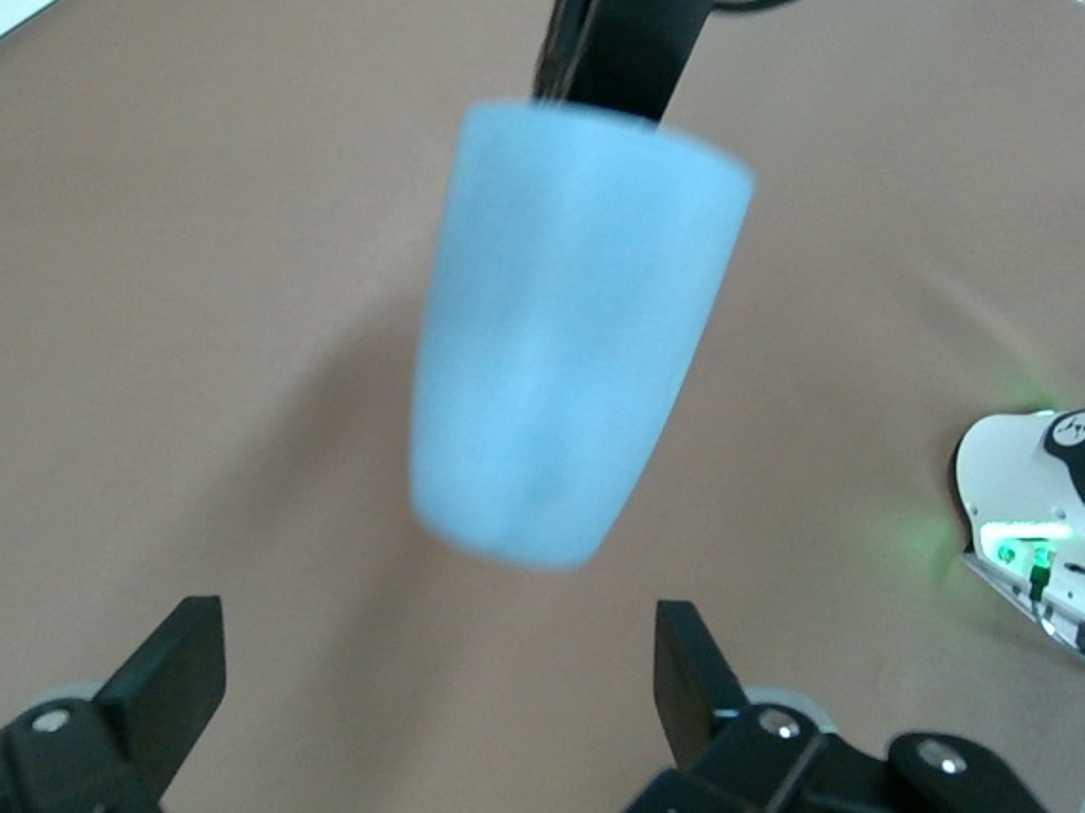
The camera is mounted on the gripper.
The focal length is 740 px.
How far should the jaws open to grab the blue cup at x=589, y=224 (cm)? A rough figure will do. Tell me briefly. Somewhere near 8 cm.
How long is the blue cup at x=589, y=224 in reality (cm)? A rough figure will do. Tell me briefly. 13 cm, roughly.
